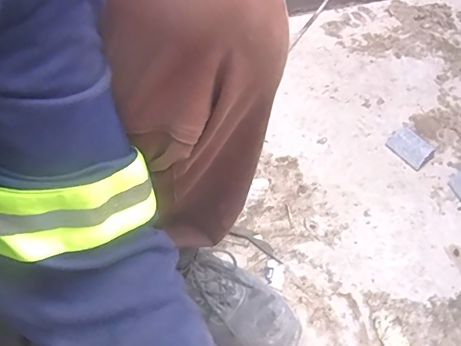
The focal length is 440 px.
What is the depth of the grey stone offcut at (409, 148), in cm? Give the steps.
Edge pixels: (392, 132), (426, 161)
Real size ≈ 8.1 cm
Apparent size = sqrt((426 - 392)^2 + (161 - 132)^2) = 45 px
Distance from the camera = focal length * real size / apparent size = 440 * 8.1 / 45 = 79.2 cm
